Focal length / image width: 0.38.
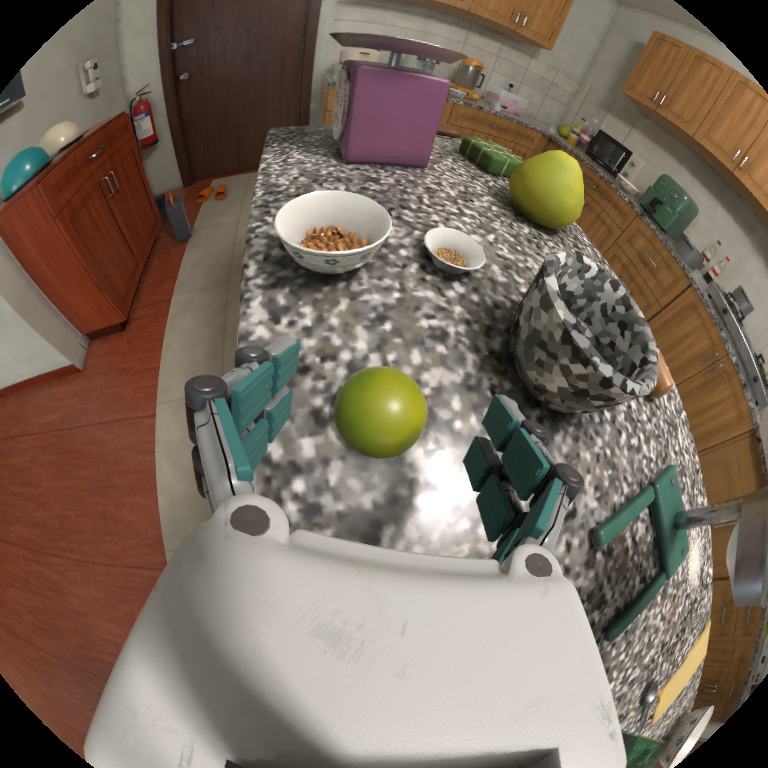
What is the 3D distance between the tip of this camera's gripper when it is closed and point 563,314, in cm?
15.0

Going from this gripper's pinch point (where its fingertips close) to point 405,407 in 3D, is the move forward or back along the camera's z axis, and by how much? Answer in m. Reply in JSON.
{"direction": "forward", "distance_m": 0.051}

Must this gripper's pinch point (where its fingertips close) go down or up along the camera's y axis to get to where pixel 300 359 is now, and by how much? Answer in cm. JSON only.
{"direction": "up", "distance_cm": 3.6}

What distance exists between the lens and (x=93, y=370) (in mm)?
932

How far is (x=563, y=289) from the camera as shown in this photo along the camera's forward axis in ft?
0.862

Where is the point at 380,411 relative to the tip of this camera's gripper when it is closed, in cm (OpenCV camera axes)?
(-0.5, 0.3, 4.6)

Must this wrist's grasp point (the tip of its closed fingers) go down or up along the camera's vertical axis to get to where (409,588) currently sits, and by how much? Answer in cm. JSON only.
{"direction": "down", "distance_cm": 1.9}

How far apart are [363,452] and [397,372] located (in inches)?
2.53

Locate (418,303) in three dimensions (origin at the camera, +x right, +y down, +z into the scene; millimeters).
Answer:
(35, -82, 285)

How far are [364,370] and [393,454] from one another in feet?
0.220

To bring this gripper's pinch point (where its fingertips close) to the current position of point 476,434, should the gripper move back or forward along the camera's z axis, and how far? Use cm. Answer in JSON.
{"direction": "forward", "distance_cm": 8.9}

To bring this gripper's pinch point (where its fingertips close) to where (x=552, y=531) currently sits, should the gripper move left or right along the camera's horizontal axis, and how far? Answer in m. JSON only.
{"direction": "right", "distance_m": 0.046}

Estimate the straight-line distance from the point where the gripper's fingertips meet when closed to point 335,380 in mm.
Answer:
98

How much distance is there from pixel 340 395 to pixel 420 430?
6.5cm

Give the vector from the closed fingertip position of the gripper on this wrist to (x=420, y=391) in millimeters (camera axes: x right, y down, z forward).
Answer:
(25, -10, 71)

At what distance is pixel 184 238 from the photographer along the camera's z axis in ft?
4.372

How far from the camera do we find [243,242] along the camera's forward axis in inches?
54.80

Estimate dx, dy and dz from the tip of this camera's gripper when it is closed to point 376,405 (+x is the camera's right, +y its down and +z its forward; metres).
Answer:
(-0.008, -0.001, 0.046)

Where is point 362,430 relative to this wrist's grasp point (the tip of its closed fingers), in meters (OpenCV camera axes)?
(-0.017, 0.016, 0.048)

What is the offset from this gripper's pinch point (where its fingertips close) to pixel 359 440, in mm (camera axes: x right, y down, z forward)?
(-20, 24, 52)
